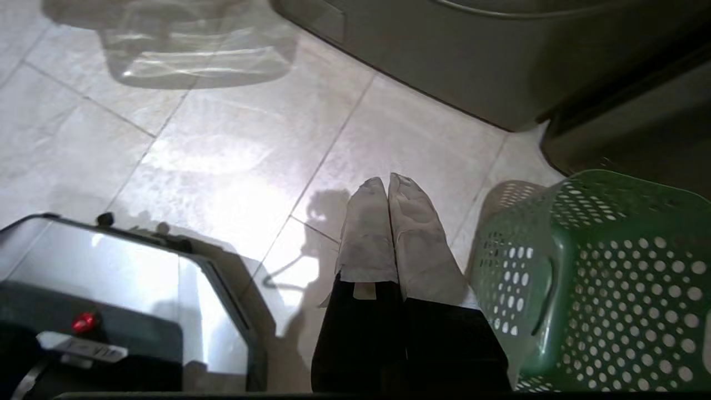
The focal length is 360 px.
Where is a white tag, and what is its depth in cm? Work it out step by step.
Pixel: (55, 340)
Edges: (36, 338), (127, 356)
Apparent size = sqrt((127 - 36)**2 + (356 - 338)**2) = 93 px
True size ~ 12.5 cm
Distance = focal length * true size / apparent size = 360 * 12.5 / 93 = 48.4 cm
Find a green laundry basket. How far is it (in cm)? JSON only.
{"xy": [591, 275], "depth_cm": 74.7}
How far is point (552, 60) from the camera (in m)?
0.555
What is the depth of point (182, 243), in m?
0.761
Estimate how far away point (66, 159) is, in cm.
78.4
